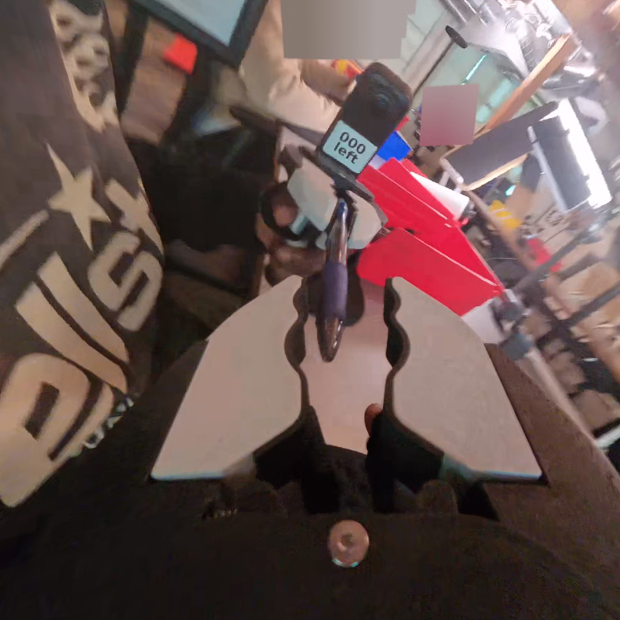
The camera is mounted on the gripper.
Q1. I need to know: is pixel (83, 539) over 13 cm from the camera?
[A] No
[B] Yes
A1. [A]

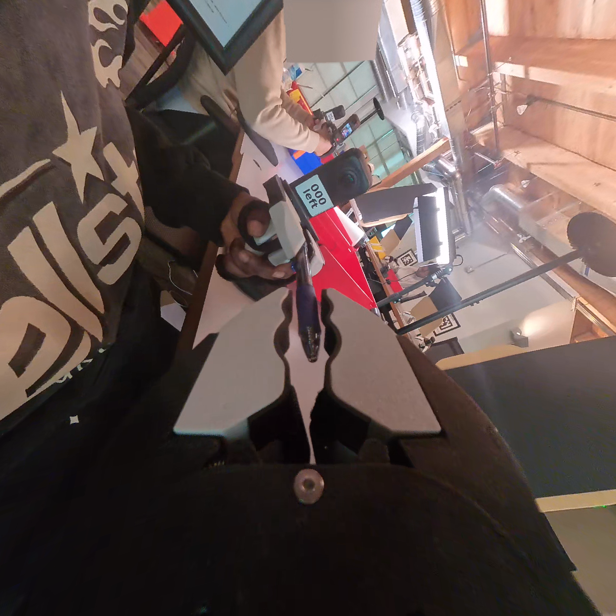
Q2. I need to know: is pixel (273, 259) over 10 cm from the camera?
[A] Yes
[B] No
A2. [A]

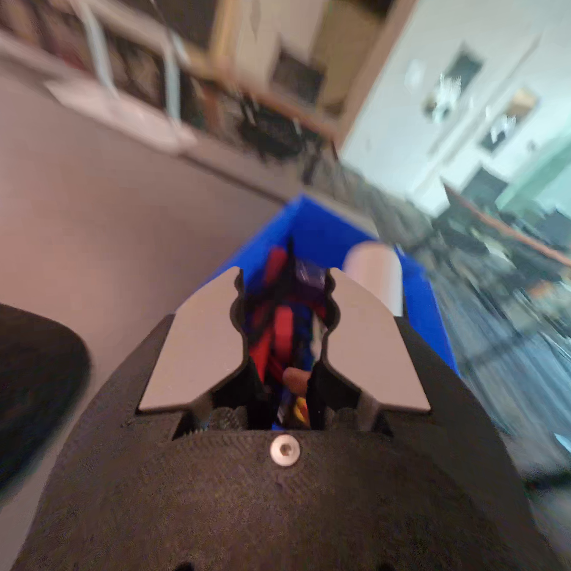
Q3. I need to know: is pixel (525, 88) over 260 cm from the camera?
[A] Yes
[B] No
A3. [A]

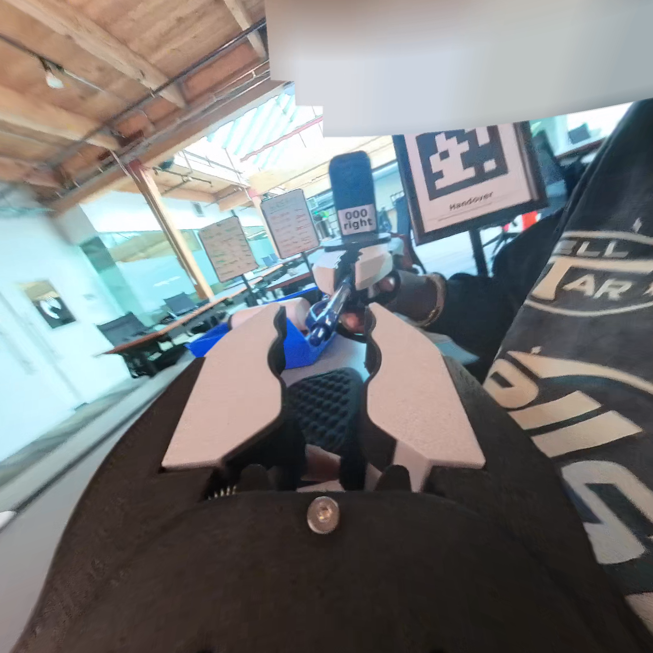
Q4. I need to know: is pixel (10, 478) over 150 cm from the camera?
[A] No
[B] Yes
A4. [B]

